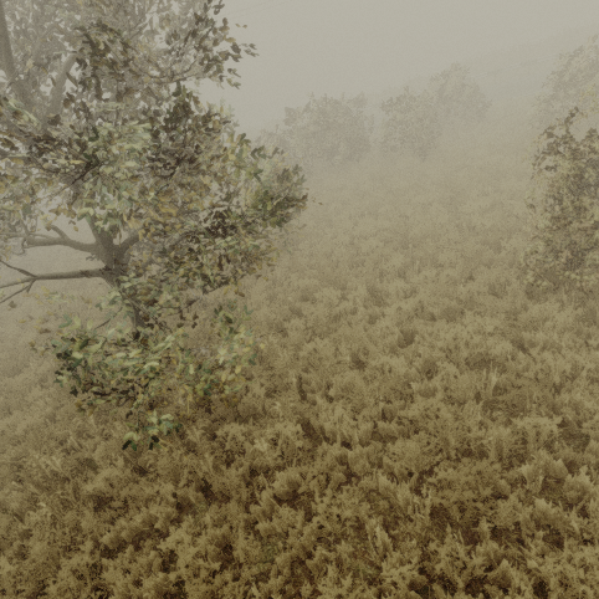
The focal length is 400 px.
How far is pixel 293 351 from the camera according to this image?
26.1ft

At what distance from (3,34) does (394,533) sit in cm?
872

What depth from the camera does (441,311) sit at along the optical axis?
7.91m

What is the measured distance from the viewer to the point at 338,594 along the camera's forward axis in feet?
13.7

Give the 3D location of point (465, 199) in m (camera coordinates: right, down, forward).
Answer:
(4.74, -2.89, 11.87)

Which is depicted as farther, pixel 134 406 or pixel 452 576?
pixel 134 406

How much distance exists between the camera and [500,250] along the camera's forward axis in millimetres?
9380

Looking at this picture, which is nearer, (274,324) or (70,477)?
(70,477)

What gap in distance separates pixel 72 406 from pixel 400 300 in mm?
7047

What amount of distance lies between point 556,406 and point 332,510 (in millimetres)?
3286

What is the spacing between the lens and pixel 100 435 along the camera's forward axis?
23.7 feet

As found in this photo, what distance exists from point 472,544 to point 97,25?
262 inches

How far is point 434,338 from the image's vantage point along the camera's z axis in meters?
7.47

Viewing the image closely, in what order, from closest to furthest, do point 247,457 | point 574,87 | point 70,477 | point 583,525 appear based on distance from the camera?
point 583,525
point 247,457
point 70,477
point 574,87

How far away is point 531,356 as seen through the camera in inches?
255

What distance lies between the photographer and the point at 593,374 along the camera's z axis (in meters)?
5.79

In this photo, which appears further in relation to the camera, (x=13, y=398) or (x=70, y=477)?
(x=13, y=398)

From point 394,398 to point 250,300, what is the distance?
14.8 feet

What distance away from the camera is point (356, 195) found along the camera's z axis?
50.5 ft

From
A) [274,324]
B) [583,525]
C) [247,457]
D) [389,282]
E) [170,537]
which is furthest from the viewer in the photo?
[389,282]
